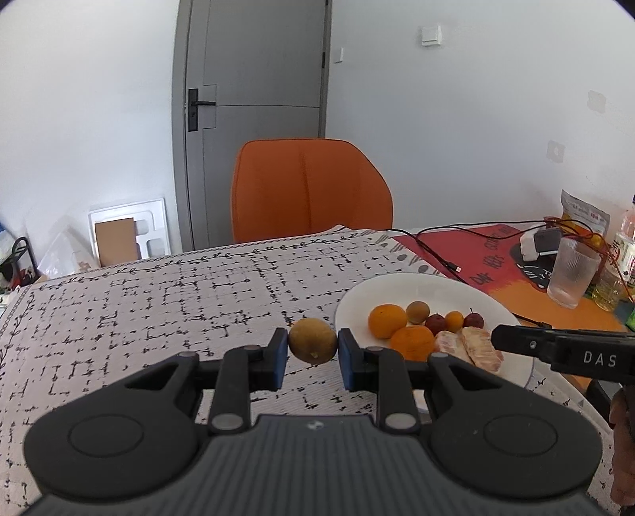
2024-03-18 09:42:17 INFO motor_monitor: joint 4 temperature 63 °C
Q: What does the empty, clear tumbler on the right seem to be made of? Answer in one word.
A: Glass
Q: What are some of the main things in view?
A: Table, plate, fruit, chair, door, glass, cables
Q: Can you tell if the orange chair at (310, 191) is closer to the camera than the white plate at (429, 286)?
A: no
Q: How much distance lies between the white plate at (429, 286) and point (469, 301), point to point?
A: 5.4 cm
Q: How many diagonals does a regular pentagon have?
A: A regular pentagon has five diagonals.
Q: Which is the more distant of point (217, 323) and the brownish-yellow round fruit at (311, 340)?
A: point (217, 323)
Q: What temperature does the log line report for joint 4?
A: The log line reports a temperature of 63 °C for joint 4.
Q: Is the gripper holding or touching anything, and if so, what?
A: It is holding a small, round, brownish-yellow fruit between its fingertips.
